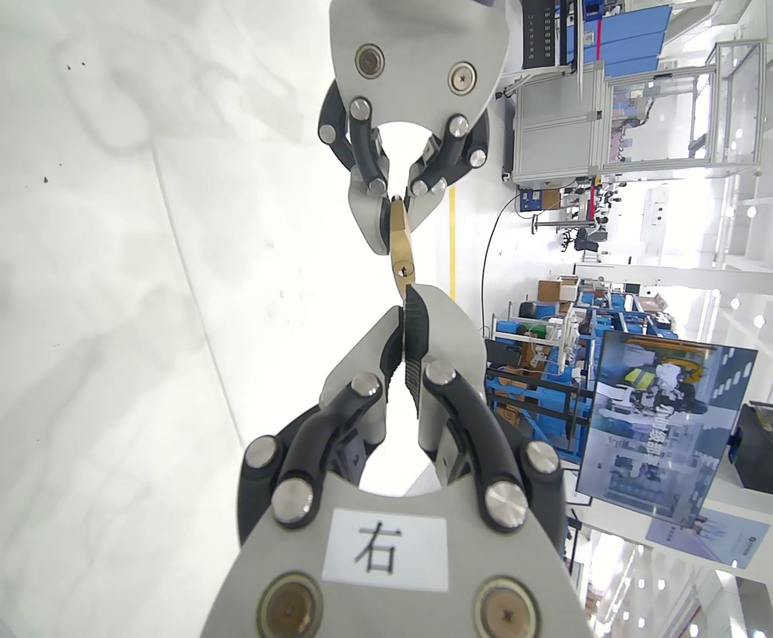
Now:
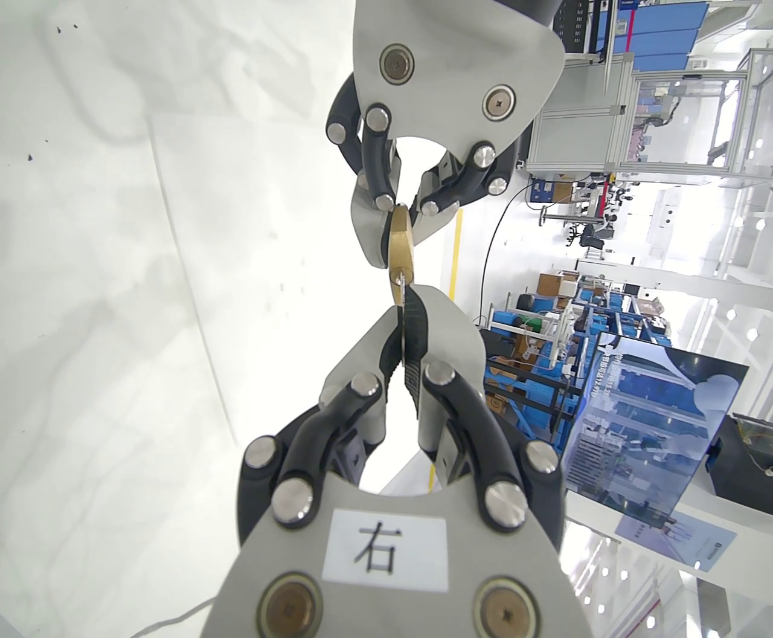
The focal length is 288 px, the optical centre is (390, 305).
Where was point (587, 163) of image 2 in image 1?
[571, 169]
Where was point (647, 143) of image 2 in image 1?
[628, 145]
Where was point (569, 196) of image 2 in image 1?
[557, 202]
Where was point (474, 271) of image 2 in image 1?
[472, 284]
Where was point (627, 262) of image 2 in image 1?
[624, 262]
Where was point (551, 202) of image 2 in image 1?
[540, 209]
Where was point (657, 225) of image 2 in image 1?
[649, 223]
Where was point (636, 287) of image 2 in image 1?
[637, 286]
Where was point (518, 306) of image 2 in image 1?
[520, 314]
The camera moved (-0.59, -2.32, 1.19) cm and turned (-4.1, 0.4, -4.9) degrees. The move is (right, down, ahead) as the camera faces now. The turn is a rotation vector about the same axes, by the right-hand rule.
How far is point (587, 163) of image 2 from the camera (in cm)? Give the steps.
Same point in image 1: (571, 169)
Lens distortion: small
Without the rotation = (571, 169) rotated by (4.1, -0.4, 4.9) degrees = (587, 160)
Shift in y = 160 - 163 = -3 px, too small to triangulate
Depth ~ 247.0 cm
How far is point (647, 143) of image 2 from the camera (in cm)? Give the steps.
Same point in image 1: (628, 145)
Lens distortion: too large to triangulate
Depth ~ 228.7 cm
